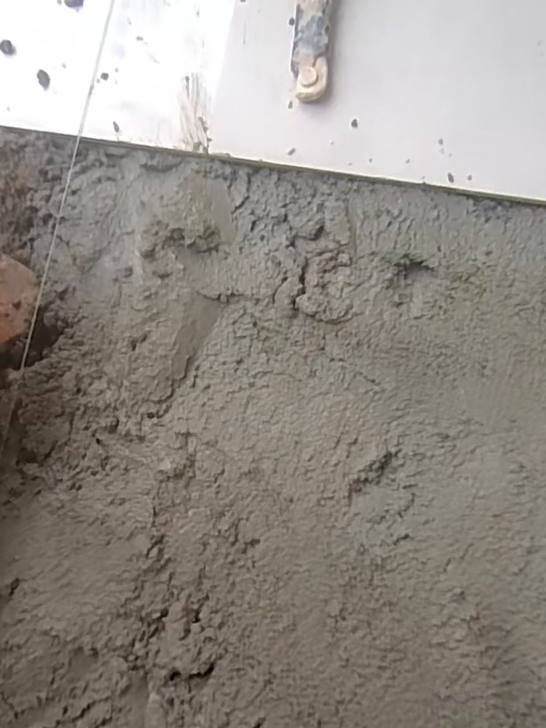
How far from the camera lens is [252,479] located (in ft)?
1.34

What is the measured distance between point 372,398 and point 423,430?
0.05 meters

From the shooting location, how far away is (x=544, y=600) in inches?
15.53

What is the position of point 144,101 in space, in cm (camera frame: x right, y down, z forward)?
(-10.9, -22.4, 44.8)

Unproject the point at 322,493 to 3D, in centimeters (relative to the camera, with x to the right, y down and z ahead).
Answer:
(3.6, 9.4, 40.8)

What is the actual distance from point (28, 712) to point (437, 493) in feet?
1.08

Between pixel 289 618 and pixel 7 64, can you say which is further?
pixel 7 64

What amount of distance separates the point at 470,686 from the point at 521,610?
63 mm

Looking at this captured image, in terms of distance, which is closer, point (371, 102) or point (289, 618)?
point (289, 618)

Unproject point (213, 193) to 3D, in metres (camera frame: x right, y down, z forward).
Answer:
(-0.050, -0.145, 0.447)

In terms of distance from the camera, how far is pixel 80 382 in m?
0.42

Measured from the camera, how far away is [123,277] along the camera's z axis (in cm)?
43.1

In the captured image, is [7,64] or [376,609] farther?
[7,64]

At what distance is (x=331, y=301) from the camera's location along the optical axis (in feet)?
1.39

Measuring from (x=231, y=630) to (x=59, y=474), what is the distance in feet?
0.57

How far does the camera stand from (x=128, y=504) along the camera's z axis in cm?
41.2

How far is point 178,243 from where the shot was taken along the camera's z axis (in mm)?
426

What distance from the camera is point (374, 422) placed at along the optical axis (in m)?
0.42

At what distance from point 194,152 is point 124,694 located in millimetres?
415

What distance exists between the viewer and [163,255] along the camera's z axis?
0.42 meters

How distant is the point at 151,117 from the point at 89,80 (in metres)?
0.07
